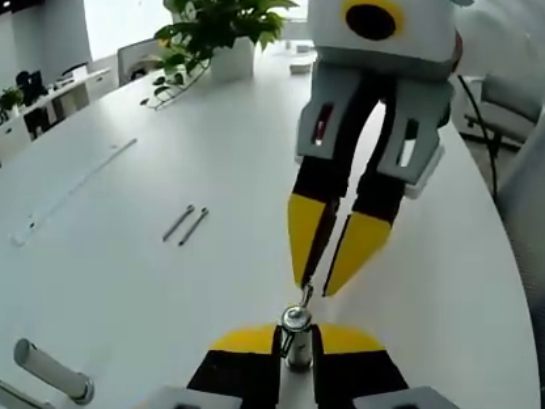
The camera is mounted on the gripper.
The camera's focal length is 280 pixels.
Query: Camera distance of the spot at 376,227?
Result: 12.6 cm, roughly.
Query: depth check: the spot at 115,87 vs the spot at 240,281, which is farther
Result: It would be the spot at 115,87.
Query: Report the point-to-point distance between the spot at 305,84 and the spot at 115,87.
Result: roughly 300.5 cm
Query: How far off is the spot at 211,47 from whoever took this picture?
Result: Roughly 63.3 cm.
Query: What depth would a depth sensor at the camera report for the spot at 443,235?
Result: It's about 22.5 cm away.
